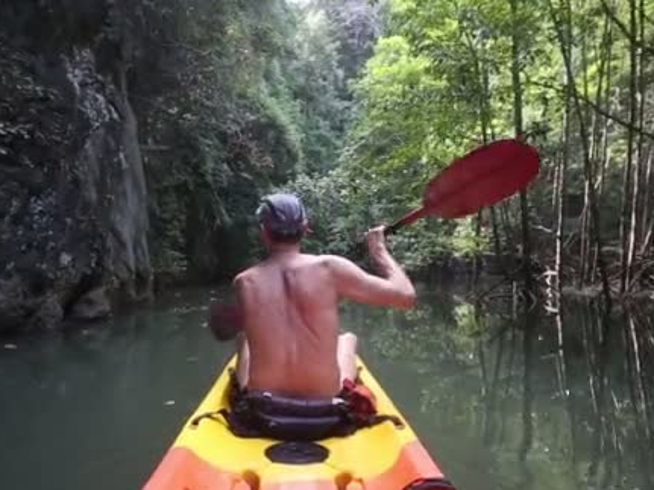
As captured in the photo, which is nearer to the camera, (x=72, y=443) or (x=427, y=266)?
(x=72, y=443)

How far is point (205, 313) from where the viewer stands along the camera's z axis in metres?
12.0

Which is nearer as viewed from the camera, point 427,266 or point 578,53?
point 578,53

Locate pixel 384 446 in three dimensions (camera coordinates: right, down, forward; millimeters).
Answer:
(193, 678, 2670)

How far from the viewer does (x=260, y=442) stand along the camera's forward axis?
2.73 m

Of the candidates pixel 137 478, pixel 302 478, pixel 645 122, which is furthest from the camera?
pixel 645 122

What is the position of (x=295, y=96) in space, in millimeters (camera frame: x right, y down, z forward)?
(-993, -4612, 24556)

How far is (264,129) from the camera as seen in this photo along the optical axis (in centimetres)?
1985

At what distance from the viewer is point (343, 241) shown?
777 inches

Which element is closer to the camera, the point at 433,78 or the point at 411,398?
the point at 411,398

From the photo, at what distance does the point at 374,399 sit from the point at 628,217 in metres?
8.88

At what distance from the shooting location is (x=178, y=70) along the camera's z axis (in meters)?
12.9

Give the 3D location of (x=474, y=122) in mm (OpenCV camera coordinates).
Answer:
(2401, -2009, 13056)

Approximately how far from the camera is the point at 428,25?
1207 centimetres

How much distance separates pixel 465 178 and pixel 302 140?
1995 centimetres

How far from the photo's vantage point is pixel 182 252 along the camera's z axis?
17512 millimetres

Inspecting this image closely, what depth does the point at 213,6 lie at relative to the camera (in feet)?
40.9

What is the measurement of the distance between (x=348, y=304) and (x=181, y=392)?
915cm

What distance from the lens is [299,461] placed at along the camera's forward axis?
2.52m

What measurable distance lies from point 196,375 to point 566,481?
3569 mm

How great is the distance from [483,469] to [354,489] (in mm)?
1724

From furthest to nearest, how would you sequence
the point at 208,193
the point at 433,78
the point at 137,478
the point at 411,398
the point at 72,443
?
the point at 208,193 → the point at 433,78 → the point at 411,398 → the point at 72,443 → the point at 137,478

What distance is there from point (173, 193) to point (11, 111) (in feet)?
25.0
